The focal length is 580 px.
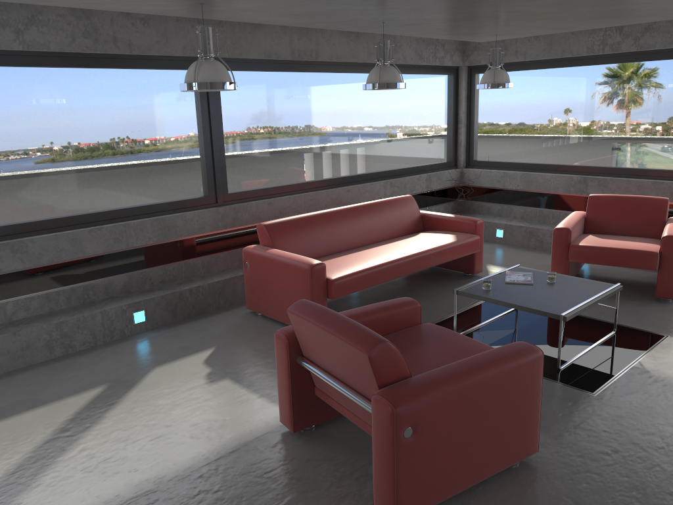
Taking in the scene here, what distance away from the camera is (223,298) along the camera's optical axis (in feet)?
19.3

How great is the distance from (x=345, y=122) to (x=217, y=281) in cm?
275

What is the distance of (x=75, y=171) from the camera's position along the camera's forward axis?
5169 mm

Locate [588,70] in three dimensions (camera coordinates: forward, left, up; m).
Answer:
(7.41, -3.20, 2.31)

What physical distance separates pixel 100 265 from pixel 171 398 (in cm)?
180

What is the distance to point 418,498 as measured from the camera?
274cm

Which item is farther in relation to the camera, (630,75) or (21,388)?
(630,75)

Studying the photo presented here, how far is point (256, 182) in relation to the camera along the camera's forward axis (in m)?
6.51

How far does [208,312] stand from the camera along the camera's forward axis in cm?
579

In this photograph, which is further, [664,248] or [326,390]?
[664,248]

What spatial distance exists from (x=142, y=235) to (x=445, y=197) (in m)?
4.74

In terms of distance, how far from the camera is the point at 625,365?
436 cm

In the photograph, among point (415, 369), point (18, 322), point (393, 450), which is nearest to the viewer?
point (393, 450)

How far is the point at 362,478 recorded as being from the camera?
313 centimetres

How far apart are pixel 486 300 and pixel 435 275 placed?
213cm

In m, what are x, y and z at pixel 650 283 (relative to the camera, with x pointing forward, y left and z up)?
(6.24, -3.37, -0.33)

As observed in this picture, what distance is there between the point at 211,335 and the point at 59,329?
4.07ft

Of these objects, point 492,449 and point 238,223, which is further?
point 238,223

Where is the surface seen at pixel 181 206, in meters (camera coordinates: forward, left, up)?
(5.87, 1.56, 0.46)

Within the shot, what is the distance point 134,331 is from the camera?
5.28 metres

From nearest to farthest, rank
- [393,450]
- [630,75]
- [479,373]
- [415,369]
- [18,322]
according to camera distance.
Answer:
[393,450], [479,373], [415,369], [18,322], [630,75]

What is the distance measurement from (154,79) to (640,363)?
4.84m

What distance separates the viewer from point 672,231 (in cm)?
561
